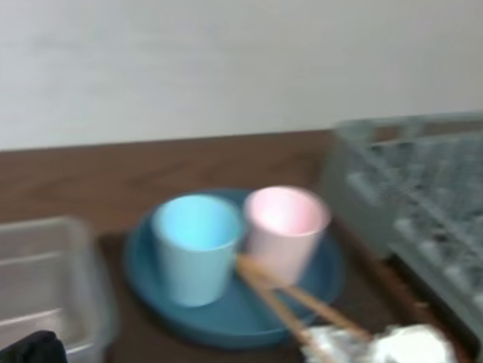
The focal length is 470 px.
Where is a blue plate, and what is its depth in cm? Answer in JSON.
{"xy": [232, 315], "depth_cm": 44.1}
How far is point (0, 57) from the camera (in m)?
0.541
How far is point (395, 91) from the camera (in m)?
0.854
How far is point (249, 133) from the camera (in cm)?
76.2
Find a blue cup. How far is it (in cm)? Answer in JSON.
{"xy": [197, 223], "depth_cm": 43.8}
